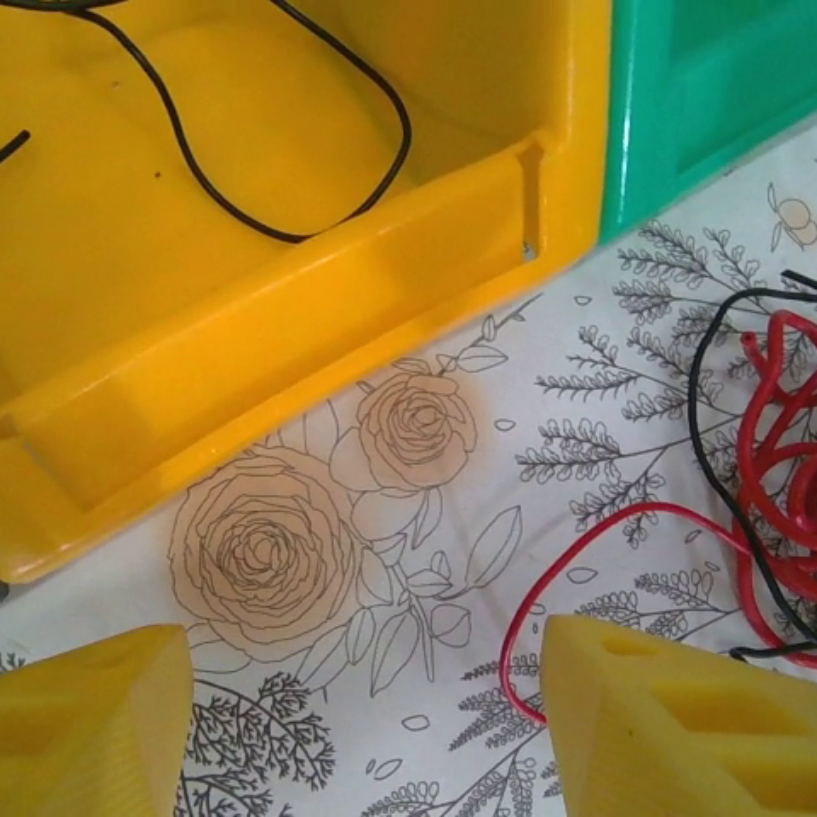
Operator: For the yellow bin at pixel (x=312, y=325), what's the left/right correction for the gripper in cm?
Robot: 0.8 left
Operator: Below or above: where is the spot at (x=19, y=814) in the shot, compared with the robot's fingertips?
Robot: below
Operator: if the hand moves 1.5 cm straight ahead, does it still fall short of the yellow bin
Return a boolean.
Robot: true
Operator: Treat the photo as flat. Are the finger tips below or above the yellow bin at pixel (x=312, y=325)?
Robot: below
